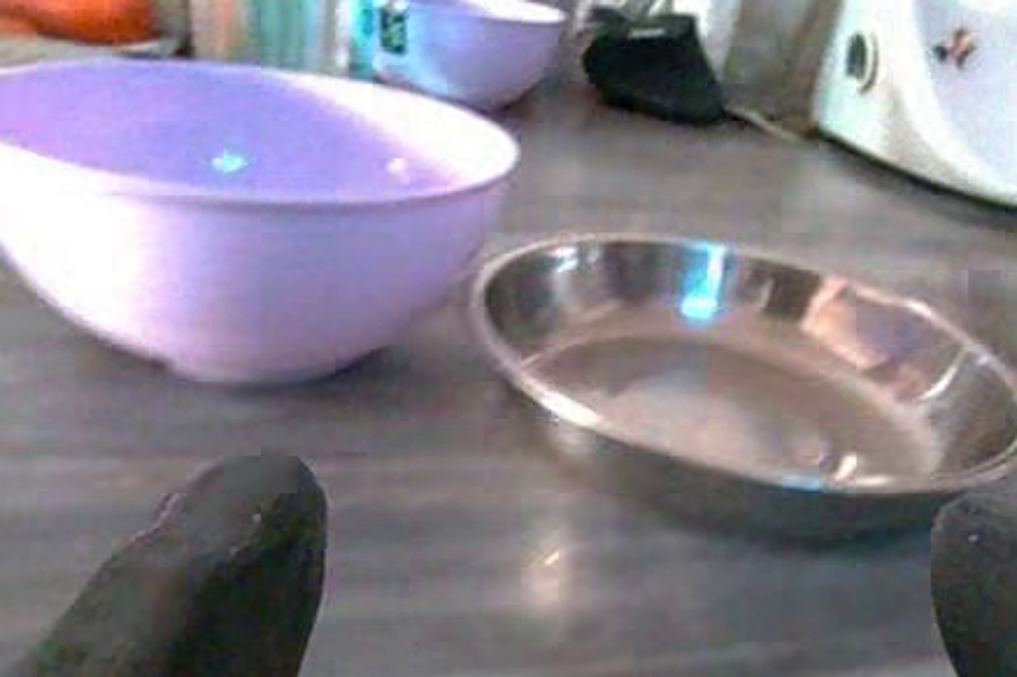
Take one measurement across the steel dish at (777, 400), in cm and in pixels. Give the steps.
Real size ~ 14.0 cm
Opposite edges: (468, 305), (1008, 471)
Apparent size = sqrt((1008 - 468)**2 + (471 - 305)**2) = 565 px
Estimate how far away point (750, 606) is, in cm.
20.5
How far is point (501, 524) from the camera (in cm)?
21.6
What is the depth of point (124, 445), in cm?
22.1
